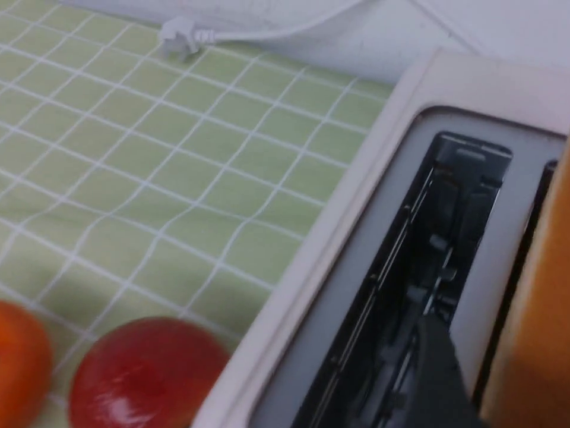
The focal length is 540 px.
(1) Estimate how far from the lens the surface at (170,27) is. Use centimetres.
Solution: 53.3 cm
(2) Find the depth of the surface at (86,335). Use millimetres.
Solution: 365 mm
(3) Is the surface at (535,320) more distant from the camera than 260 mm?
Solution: no
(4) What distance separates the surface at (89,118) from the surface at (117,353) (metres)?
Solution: 0.290 m
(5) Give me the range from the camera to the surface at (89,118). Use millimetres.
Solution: 499 mm
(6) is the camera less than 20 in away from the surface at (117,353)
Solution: yes
